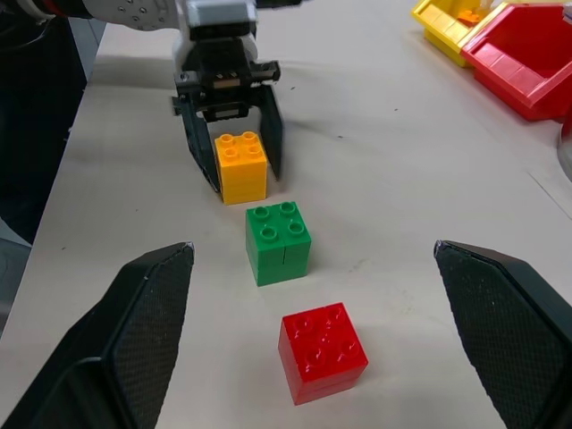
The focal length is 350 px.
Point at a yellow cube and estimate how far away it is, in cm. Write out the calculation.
Position in the image: (241, 156)
Edges: (238, 136), (247, 201)
Apparent span = √((247 - 238)² + (201 - 136)²) = 66 px
Actual span ≈ 4.5 cm
Distance from the camera = focal length × actual span / apparent span = 350 × 4.5 / 66 = 23.9 cm
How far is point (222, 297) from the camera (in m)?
0.199
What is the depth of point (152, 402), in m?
0.071
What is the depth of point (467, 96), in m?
0.382
